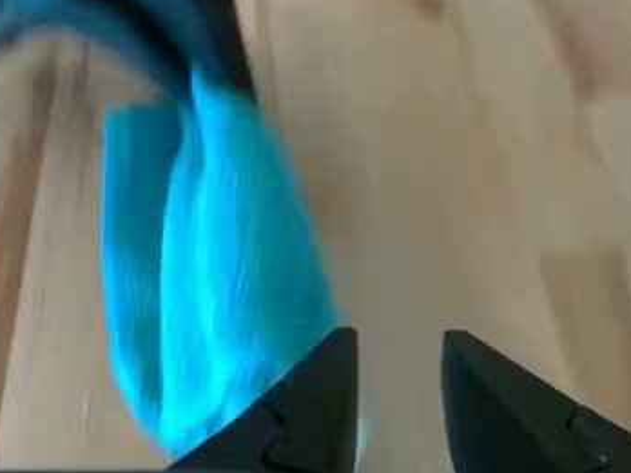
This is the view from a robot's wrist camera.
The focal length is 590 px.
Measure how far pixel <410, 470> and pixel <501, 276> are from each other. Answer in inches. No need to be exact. 3
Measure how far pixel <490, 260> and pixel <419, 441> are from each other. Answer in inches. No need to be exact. 3
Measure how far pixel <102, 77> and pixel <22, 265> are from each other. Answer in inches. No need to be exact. 3
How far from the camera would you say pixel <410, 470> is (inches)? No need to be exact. 7
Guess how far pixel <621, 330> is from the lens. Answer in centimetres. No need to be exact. 18
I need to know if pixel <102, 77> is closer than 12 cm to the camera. Nope
